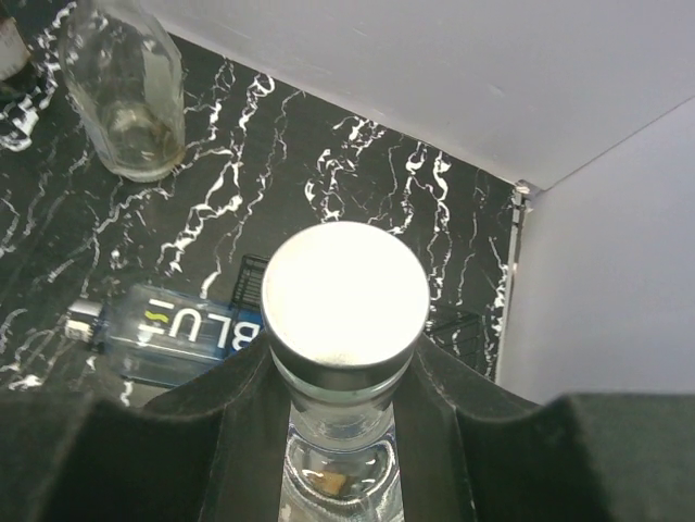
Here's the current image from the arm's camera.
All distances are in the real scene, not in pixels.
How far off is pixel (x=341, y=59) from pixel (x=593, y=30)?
26.7 centimetres.
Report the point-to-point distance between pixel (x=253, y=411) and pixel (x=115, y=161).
40.8 centimetres.
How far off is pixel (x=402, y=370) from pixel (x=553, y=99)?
50.3 centimetres.
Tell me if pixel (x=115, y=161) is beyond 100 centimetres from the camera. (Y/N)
N.
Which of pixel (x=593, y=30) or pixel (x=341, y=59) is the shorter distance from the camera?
Pixel (x=593, y=30).
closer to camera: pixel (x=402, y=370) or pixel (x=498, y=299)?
Pixel (x=402, y=370).
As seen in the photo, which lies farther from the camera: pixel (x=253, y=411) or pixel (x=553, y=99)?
Pixel (x=553, y=99).
